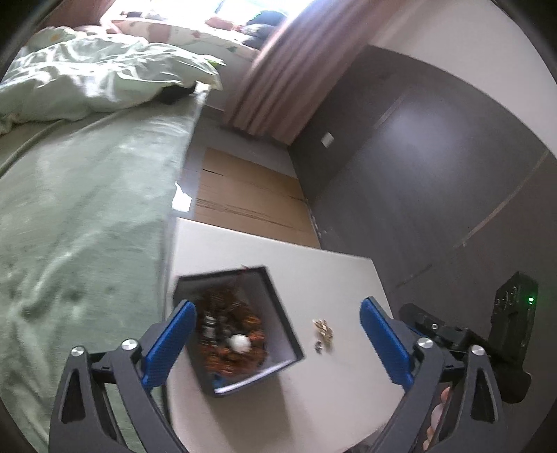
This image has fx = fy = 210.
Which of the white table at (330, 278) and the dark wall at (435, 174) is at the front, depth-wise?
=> The white table, it seems.
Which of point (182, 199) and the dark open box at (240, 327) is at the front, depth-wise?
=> The dark open box at (240, 327), it seems.
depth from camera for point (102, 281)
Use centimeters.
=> The camera is 17.9 cm from point (102, 281).
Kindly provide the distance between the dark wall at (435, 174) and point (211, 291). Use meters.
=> Around 0.886 m, point to point.
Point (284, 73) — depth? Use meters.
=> I'd estimate 1.121 m.
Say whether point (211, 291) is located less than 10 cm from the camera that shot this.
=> nope
